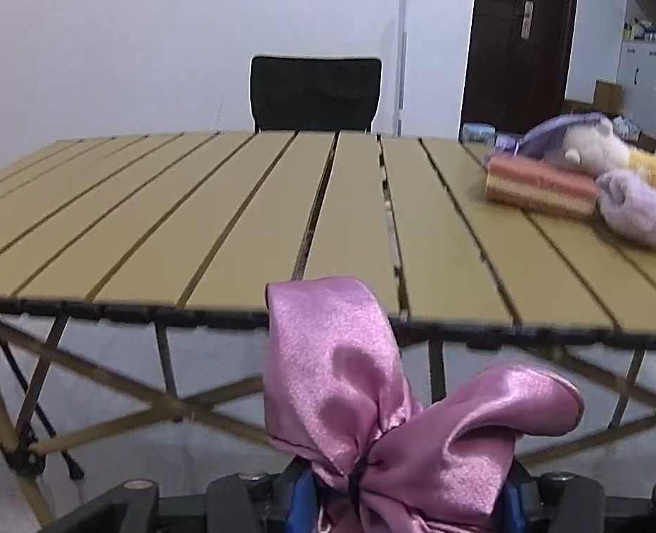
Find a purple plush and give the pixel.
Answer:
(640, 207)

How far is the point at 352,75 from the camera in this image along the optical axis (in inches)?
54.17

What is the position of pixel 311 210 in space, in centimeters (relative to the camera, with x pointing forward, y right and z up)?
(41.8, -1.3, 4.4)

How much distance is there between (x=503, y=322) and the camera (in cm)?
25.7

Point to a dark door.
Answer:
(517, 3)

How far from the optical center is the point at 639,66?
3.29 m

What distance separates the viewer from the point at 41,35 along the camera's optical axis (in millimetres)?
1788

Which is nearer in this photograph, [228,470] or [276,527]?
[276,527]

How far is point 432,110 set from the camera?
1.84 metres

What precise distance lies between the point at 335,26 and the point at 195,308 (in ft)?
5.65

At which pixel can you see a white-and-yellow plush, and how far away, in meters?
[622,154], 0.428 meters

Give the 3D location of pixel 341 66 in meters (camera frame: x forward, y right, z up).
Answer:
(1.371, 0.023, 0.549)

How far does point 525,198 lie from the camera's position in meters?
0.43

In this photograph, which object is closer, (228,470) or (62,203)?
(62,203)

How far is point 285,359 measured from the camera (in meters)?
0.12

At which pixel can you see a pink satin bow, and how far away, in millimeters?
(404,439), 111 millimeters

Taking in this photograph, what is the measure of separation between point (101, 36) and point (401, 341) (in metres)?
2.04

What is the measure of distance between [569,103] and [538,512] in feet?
14.50

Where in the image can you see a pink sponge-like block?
[541,189]

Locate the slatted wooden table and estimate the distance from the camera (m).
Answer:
[200,235], 0.362 m

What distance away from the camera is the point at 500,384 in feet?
0.37

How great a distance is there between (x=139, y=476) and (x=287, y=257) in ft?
2.06

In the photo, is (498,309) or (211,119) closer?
(498,309)
